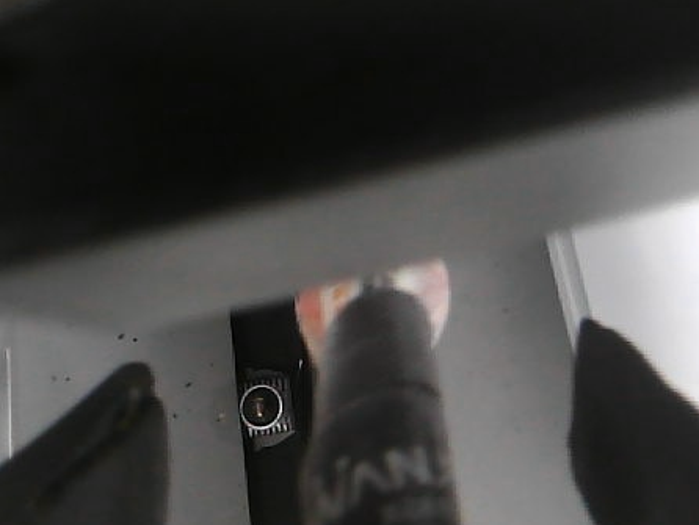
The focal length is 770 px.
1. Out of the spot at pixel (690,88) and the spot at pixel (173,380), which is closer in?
The spot at pixel (690,88).
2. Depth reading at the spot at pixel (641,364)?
11.0 centimetres.
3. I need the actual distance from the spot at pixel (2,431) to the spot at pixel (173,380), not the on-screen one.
24.3 centimetres.
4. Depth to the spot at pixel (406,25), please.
10.3 centimetres.
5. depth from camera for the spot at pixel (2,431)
53.7 centimetres.
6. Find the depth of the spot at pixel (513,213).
12.6 centimetres.
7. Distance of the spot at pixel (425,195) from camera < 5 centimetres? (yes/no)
No.
